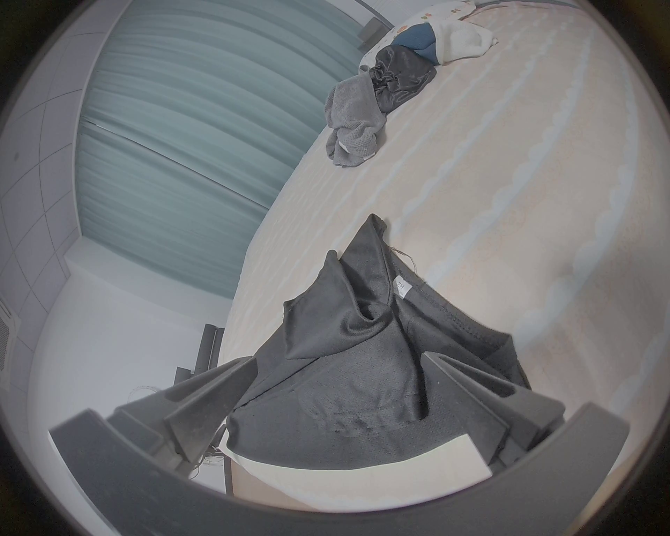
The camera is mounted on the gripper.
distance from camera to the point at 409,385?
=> 0.105 metres
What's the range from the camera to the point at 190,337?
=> 2.012 metres
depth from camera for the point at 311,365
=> 0.204 metres
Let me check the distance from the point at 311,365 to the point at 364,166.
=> 0.330 metres
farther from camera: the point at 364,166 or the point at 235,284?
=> the point at 235,284
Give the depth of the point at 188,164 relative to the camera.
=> 1.139 metres
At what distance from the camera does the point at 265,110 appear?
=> 1.013 metres
